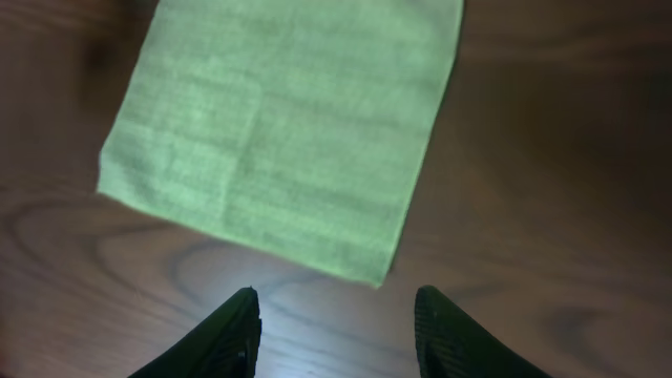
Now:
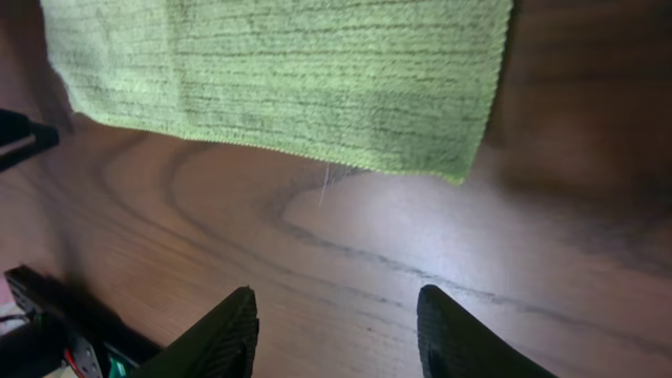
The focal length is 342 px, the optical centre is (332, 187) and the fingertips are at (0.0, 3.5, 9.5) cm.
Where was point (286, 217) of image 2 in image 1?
[271, 297]
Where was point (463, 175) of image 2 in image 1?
[380, 283]
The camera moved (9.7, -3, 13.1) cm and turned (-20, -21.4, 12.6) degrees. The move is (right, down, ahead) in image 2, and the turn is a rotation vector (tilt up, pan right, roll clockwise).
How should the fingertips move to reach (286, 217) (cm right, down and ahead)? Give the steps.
Same point in image 1: (271, 297)
Lens distortion: small
With the camera's turn undone = (271, 297) rotated by (20, 21.4, -12.6) degrees = (412, 170)
Parallax in x = 412 - 286 = 126 px
Pixels from centre = 412 - 332 = 80 px
Depth = (focal length * move right - pixels from centre * move ahead) / parallax = (342 * 9.7 - 80 * 13.1) / 126 = (3317.4 - 1048) / 126 = 2269.4 / 126 = 18.0 cm
Right of the camera = (x - centre x) * depth / focal length = (286 - 332) * 18.0 / 342 = -2.4 cm
Down from the camera = (y - centre y) * depth / focal length = (217 - 187) * 18.0 / 342 = 1.6 cm
Offset = (right, down, depth) - fingertips = (-2.4, 1.6, 18.0) - (0.0, 3.5, 9.5) = (-2.4, -1.9, 8.5) cm
Between the fingers? no
